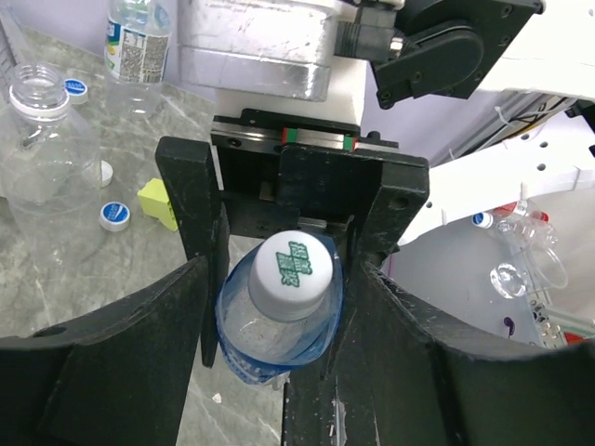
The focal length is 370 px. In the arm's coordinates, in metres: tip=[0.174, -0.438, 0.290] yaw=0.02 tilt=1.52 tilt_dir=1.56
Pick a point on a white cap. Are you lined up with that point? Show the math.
White cap: pixel (292, 267)
Spot straight below the gripper: (281, 268)
Error right in the picture ≈ -0.002 m
Error up in the picture ≈ -0.007 m
Picture right, in the arm's axes = (cos(yaw), sin(yaw)) = (cos(0.02), sin(0.02)) = (1.000, 0.020)
Picture up, in the arm's axes = (-sin(yaw), cos(yaw)) = (-0.020, 1.000)
Move = error right * picture right + error up * picture up = -0.002 * (1.000, 0.020) + (-0.007) * (-0.020, 1.000) = (-0.002, -0.007) m
New position = tip + move = (0.174, -0.438) + (-0.002, -0.007) = (0.172, -0.445) m
Distance to move = sqrt((-0.002)^2 + (-0.007)^2) = 0.007 m
Lined up (within 0.02 m)? 0.007 < 0.02, so yes
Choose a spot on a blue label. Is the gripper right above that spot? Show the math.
Blue label: pixel (114, 211)
Spot straight below the gripper: (281, 268)
Error right in the picture ≈ -0.101 m
Error up in the picture ≈ 0.173 m
Picture right, in the arm's axes = (cos(yaw), sin(yaw)) = (cos(0.02), sin(0.02)) = (1.000, 0.020)
Picture up, in the arm's axes = (-sin(yaw), cos(yaw)) = (-0.020, 1.000)
Move = error right * picture right + error up * picture up = -0.101 * (1.000, 0.020) + 0.173 * (-0.020, 1.000) = (-0.104, 0.171) m
New position = tip + move = (0.174, -0.438) + (-0.104, 0.171) = (0.070, -0.267) m
Distance to move = sqrt((-0.104)^2 + 0.171^2) = 0.200 m
Lined up (within 0.02 m)? 0.200 >= 0.02, so no
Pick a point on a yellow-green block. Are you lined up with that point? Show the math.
Yellow-green block: pixel (153, 199)
Spot straight below the gripper: (281, 268)
Error right in the picture ≈ -0.064 m
Error up in the picture ≈ 0.187 m
Picture right, in the arm's axes = (cos(yaw), sin(yaw)) = (cos(0.02), sin(0.02)) = (1.000, 0.020)
Picture up, in the arm's axes = (-sin(yaw), cos(yaw)) = (-0.020, 1.000)
Move = error right * picture right + error up * picture up = -0.064 * (1.000, 0.020) + 0.187 * (-0.020, 1.000) = (-0.068, 0.186) m
New position = tip + move = (0.174, -0.438) + (-0.068, 0.186) = (0.106, -0.252) m
Distance to move = sqrt((-0.068)^2 + 0.186^2) = 0.198 m
Lined up (within 0.02 m)? 0.198 >= 0.02, so no
